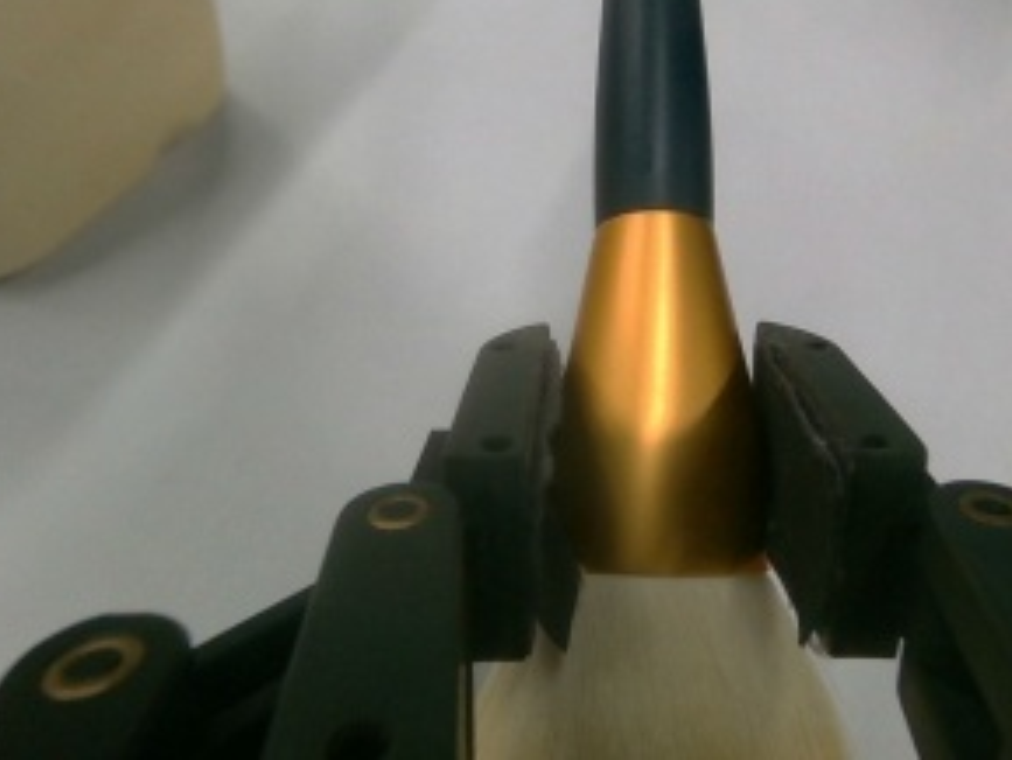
Query: What is the length of the gold ferrule at its widest or tallest, whichever is longer in cm? Number only.
Result: 4.0
Query: Of the beige cup and the gold ferrule, which has the smaller depth?
Result: gold ferrule
Query: What's the minimum gripper opening that fits around the gold ferrule in cm? Number only.
Result: 2.1
